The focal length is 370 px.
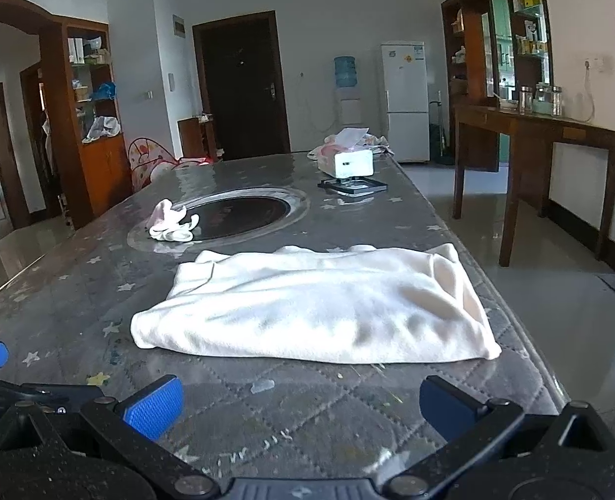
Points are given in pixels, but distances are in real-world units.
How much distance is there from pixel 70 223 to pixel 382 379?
13.590ft

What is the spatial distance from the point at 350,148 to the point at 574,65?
6.847 feet

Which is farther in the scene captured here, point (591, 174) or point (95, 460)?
point (591, 174)

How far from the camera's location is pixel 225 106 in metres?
4.465

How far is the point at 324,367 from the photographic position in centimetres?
24.9

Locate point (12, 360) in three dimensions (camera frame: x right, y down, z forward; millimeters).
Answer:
(-305, 104, 273)

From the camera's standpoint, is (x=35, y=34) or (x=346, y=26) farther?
(x=346, y=26)

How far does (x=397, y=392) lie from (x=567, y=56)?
8.522ft

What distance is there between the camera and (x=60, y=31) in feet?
7.690

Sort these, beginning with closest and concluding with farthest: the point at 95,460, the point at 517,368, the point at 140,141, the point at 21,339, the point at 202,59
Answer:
1. the point at 95,460
2. the point at 517,368
3. the point at 21,339
4. the point at 140,141
5. the point at 202,59

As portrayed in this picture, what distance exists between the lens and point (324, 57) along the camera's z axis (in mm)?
4048

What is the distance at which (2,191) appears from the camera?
3614 mm

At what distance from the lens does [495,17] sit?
298.0cm

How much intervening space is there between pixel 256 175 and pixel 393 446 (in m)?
0.788

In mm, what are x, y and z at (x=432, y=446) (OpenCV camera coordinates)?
(72, 109, 177)

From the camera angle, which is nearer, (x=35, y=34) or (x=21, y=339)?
(x=21, y=339)

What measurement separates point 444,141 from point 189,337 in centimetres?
446.1

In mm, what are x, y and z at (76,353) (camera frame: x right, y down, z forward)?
(-215, 91, 281)

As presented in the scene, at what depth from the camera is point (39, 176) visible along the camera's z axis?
3.641 m

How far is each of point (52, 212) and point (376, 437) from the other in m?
4.905

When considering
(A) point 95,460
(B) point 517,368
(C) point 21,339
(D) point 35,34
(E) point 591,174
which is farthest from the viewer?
(D) point 35,34

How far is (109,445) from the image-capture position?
2.39 inches

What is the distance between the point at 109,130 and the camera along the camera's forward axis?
3.341 metres
